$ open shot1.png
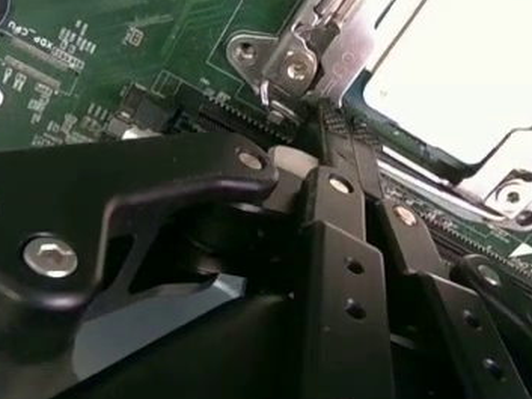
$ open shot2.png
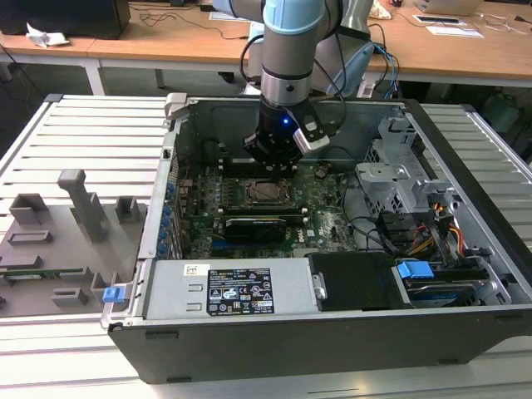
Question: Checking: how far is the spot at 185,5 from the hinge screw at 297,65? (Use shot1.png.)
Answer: 3.1 centimeters

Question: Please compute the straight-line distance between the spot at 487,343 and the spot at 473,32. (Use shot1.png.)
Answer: 7.7 centimeters

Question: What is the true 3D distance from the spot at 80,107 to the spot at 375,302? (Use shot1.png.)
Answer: 10.5 centimeters

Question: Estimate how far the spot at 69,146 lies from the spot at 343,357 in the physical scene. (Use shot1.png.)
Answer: 4.9 centimeters

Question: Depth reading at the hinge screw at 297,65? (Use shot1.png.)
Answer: 14.4 centimeters

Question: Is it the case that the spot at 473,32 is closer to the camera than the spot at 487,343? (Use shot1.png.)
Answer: No

